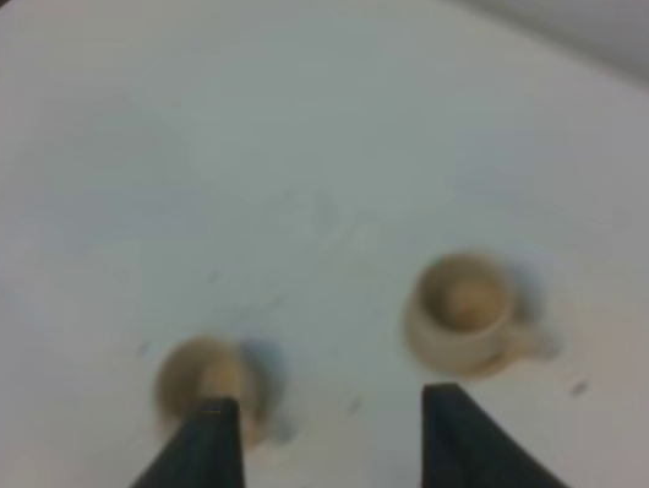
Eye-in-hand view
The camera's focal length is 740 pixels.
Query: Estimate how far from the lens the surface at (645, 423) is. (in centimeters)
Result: Somewhere near 41.6 centimeters.
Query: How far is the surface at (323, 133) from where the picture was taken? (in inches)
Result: 22.9 inches.
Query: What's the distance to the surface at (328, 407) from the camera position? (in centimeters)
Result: That's 45.6 centimeters.
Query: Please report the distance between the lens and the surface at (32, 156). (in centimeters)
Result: 64.2 centimeters, roughly.
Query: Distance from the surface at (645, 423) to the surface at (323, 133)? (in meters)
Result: It comes to 0.306 meters.
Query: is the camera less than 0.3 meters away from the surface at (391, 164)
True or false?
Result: False.
